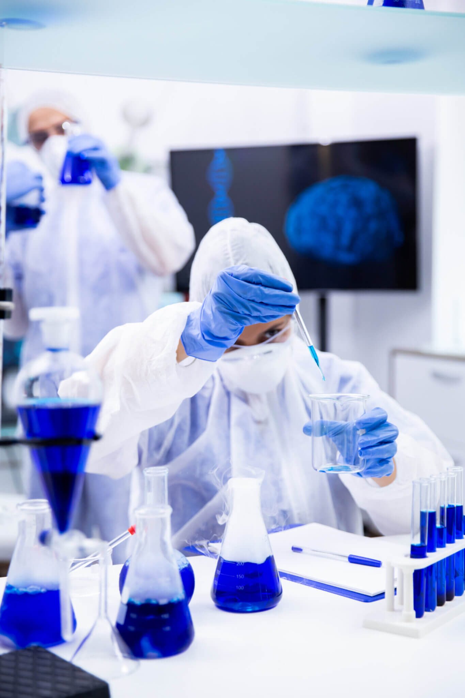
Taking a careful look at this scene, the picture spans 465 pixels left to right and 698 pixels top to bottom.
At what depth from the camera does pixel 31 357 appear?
94.7 inches

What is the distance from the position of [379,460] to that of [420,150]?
2572 millimetres

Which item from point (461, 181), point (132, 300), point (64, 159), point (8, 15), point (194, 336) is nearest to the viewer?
point (8, 15)

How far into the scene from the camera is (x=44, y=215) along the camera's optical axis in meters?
2.39

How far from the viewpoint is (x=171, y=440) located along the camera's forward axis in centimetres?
145

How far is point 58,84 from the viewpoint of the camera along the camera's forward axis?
338 centimetres

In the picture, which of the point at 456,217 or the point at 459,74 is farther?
the point at 456,217

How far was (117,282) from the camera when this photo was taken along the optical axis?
8.04 ft

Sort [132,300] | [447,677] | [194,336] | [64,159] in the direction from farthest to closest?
[132,300], [64,159], [194,336], [447,677]

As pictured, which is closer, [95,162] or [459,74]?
[459,74]

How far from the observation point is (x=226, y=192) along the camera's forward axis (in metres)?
3.15

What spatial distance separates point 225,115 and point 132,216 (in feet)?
4.89

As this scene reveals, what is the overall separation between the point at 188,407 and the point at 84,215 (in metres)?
1.30

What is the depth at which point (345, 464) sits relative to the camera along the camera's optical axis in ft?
3.25

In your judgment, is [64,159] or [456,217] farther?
[456,217]

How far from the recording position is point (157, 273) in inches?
97.4

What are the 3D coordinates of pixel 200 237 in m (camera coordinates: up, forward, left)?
(0.47, 2.90, 0.14)

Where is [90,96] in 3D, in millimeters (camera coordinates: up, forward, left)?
(1281, 3502, 719)

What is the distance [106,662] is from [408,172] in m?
2.84

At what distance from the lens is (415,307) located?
345 cm

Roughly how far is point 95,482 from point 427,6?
1.66 metres

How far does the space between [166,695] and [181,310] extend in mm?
600

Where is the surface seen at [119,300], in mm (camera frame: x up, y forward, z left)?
(171, 2449, 401)
